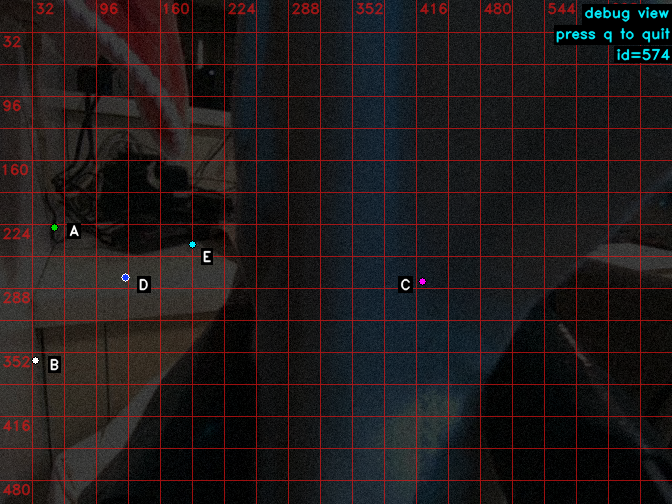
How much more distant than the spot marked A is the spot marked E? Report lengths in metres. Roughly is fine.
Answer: 0.13m
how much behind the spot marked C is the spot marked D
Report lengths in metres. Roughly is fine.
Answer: 0.49m
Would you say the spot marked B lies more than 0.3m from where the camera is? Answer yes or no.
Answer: yes
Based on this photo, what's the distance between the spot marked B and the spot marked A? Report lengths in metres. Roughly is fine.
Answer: 0.24m
